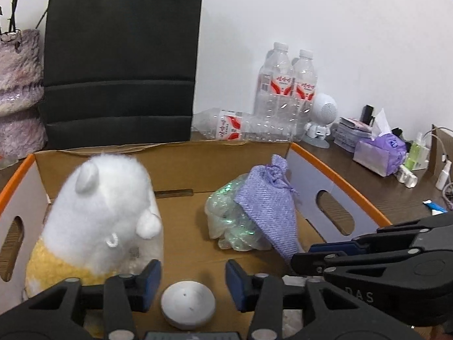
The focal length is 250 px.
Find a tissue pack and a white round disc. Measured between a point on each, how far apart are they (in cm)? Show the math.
Tissue pack: pixel (382, 152), depth ≈ 40.9 cm
White round disc: pixel (188, 305), depth ≈ 17.0 cm
Difference in the image plane ≈ 45.7 cm
Depth difference = 40.9 - 17.0 = 23.9 cm
Total distance = √(difference in the image plane² + depth difference²) = √(45.7² + 23.9²) = 51.6 cm
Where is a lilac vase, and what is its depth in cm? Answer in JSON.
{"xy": [12, 93], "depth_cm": 29.4}
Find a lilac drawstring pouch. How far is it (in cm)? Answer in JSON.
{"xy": [271, 201], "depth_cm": 21.2}
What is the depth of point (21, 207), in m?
0.189
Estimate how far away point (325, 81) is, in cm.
51.8
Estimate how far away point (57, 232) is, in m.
0.122
